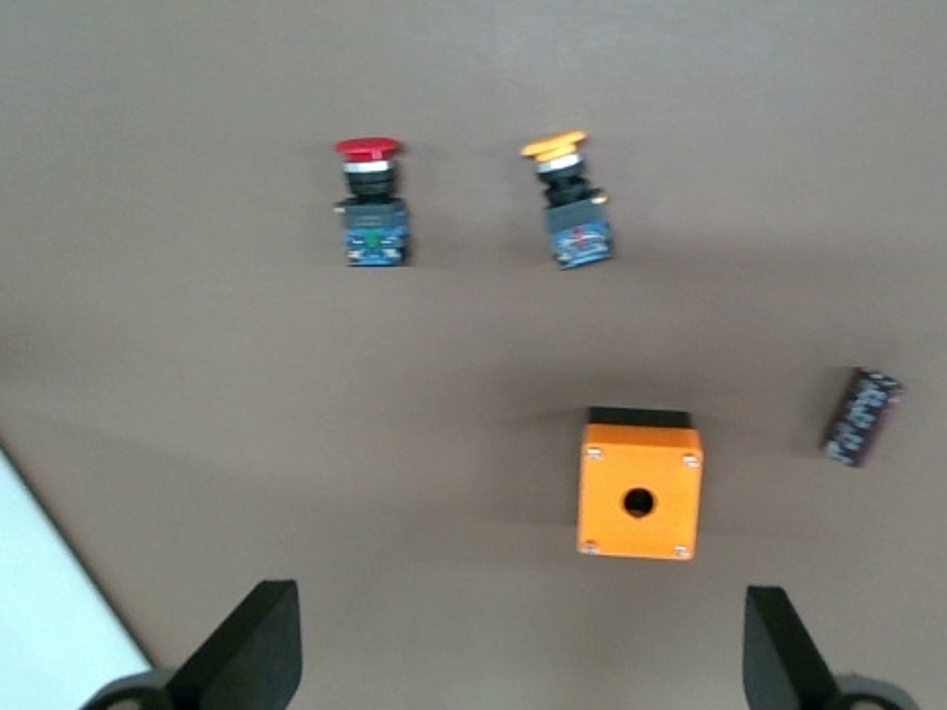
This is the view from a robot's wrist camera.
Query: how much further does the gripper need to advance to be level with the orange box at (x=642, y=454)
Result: 301mm
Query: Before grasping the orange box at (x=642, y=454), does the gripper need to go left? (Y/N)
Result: N
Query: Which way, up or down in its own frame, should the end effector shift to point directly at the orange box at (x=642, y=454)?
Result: down
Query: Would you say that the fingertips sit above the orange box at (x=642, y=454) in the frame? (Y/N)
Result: N
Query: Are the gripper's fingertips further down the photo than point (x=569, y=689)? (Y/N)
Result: N
